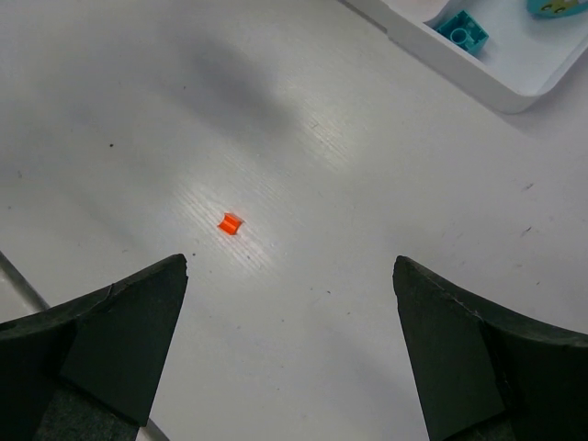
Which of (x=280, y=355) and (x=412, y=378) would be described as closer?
(x=412, y=378)

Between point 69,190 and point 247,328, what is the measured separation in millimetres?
250

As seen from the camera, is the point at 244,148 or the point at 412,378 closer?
the point at 412,378

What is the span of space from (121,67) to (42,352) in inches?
15.46

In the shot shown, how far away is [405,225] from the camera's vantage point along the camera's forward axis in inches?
12.39

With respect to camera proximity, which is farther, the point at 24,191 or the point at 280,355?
the point at 24,191

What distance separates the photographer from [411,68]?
0.318 meters

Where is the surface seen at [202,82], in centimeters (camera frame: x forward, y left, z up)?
(36.1, 9.9, 13.7)

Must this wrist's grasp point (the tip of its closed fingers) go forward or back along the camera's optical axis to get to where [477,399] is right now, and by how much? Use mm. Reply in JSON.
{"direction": "back", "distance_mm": 71}

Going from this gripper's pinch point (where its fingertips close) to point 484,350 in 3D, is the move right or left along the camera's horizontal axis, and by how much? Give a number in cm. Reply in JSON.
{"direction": "right", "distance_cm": 4.4}

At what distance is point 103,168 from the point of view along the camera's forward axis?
15.12 inches

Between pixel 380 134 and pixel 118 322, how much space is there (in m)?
0.275

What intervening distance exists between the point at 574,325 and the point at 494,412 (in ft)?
0.924

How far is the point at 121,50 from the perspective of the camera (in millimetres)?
383

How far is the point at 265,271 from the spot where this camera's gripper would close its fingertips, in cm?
19.6

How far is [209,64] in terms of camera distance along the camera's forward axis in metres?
0.360

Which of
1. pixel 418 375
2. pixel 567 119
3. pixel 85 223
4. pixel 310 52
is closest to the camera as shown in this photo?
pixel 418 375

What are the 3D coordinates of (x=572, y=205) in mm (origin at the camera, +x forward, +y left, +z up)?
(287, -218, 11)

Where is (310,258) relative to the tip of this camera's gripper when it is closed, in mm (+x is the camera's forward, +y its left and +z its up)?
(183, -14, -18)

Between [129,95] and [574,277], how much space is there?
1.472 ft

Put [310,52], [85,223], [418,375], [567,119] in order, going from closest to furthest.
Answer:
[418,375]
[567,119]
[310,52]
[85,223]

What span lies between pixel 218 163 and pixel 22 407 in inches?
11.98

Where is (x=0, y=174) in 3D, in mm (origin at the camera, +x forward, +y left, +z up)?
(415, 350, 52)

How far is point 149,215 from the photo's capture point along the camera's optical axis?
0.370 metres

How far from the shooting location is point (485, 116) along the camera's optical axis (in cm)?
30.3

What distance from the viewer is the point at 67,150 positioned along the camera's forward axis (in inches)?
15.55

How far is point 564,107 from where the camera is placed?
0.291 m
